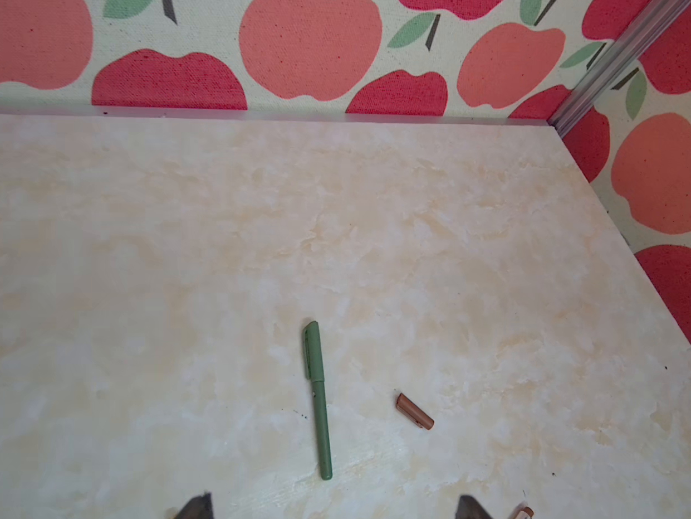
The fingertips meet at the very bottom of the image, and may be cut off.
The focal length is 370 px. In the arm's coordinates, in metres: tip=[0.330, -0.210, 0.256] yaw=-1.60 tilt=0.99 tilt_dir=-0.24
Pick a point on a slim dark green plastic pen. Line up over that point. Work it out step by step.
Slim dark green plastic pen: pixel (319, 401)
Spot straight below the gripper: (247, 511)
Error right in the picture ≈ 0.057 m
Error up in the picture ≈ 0.086 m
Picture right, in the arm's axes = (cos(yaw), sin(yaw)) = (cos(-1.60), sin(-1.60)) = (-0.029, -1.000)
Picture up, in the arm's axes = (-sin(yaw), cos(yaw)) = (1.000, -0.029)
Move = error right × picture right + error up × picture up = 0.057 × (-0.029, -1.000) + 0.086 × (1.000, -0.029) = (0.084, -0.059) m
Goal = tip + move = (0.330, -0.210) + (0.084, -0.059) = (0.414, -0.269) m
Length of the move = √(0.084² + (-0.059)²) = 0.103 m
Lined up to begin with (within 0.02 m)? 0.103 ≥ 0.02, so no
